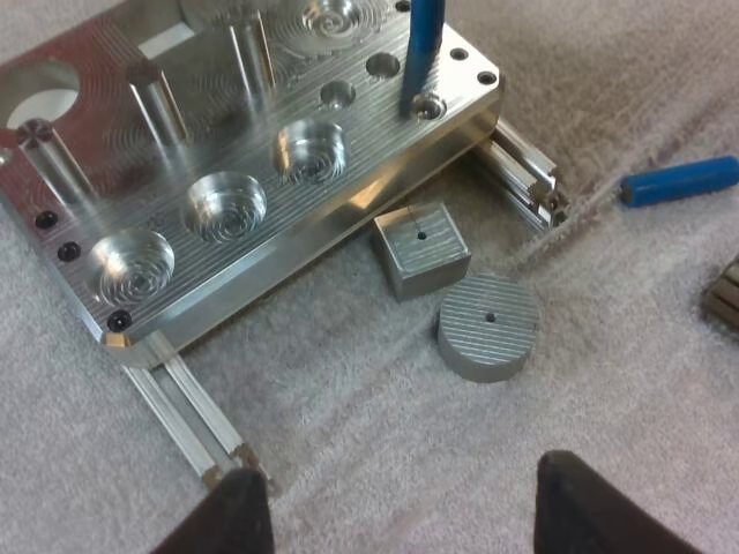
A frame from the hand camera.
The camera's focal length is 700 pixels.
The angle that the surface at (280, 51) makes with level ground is 0°.
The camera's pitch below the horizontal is 63°.
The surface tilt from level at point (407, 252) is 2°.
